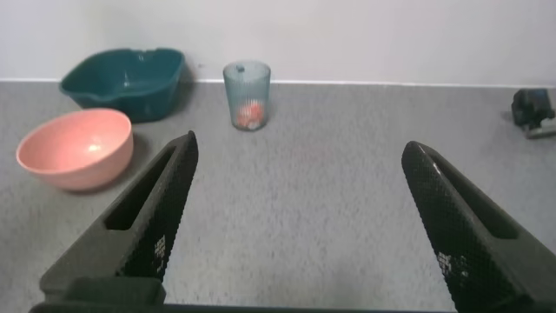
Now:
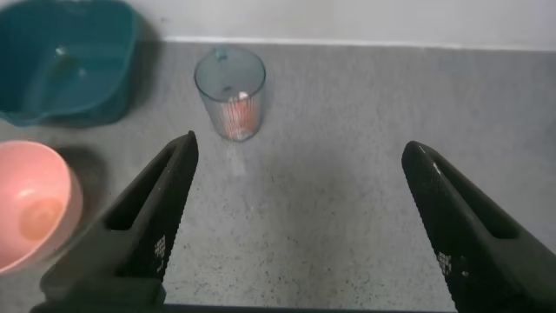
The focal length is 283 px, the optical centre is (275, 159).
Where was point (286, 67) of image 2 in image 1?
[286, 94]
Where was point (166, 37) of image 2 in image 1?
[199, 79]
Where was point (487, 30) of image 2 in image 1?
[430, 71]
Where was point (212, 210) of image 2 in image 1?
[228, 168]
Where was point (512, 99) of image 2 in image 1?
[459, 110]
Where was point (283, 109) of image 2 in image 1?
[284, 115]
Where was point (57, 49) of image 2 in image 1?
[125, 83]
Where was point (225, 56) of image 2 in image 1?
[243, 69]
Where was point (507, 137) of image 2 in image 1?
[459, 130]
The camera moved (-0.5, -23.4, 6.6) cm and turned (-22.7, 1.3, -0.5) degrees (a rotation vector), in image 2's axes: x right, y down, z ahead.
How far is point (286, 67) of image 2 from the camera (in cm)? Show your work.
In image 1: (286, 94)
Lens distortion: small
Corrected for the turn = (286, 94) rotated by (22.7, -1.3, 0.5) degrees = (282, -44)
Parallax in y = -44 - 67 = -111 px
Pixels from centre = -44 - 159 = -203 px
Depth = (focal length × move down - pixels from centre × move ahead) / parallax = (283 × (-23.4) - (-203) × 6.6) / (-111) = (-6622.2 - (-1339.8)) / (-111) = -5282.4 / (-111) = 47.6 cm
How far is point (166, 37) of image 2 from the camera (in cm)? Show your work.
In image 1: (199, 79)
Lens distortion: small
Corrected for the turn = (199, 79) rotated by (22.7, -1.3, 0.5) degrees = (175, -68)
Parallax in y = -68 - 37 = -105 px
Pixels from centre = -68 - 159 = -227 px
Depth = (focal length × move down - pixels from centre × move ahead) / parallax = (283 × (-23.4) - (-227) × 6.6) / (-105) = (-6622.2 - (-1498.2)) / (-105) = -5124 / (-105) = 48.8 cm
